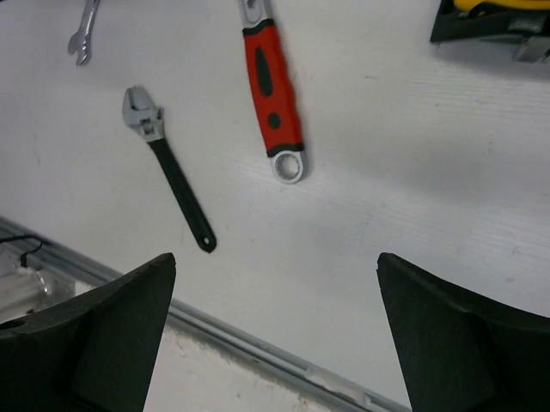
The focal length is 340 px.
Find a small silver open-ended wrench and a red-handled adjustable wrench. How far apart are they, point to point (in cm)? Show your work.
Small silver open-ended wrench: at (81, 40), depth ≈ 37.6 cm
Red-handled adjustable wrench: at (271, 87), depth ≈ 27.3 cm
Offset in the image plane ≈ 23.5 cm
Depth offset = 37.6 - 27.3 = 10.3 cm
Total distance = √(offset in the image plane² + depth offset²) = √(23.5² + 10.3²) = 25.7 cm
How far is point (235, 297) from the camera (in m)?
0.361
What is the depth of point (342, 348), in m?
0.316
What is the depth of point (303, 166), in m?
0.284
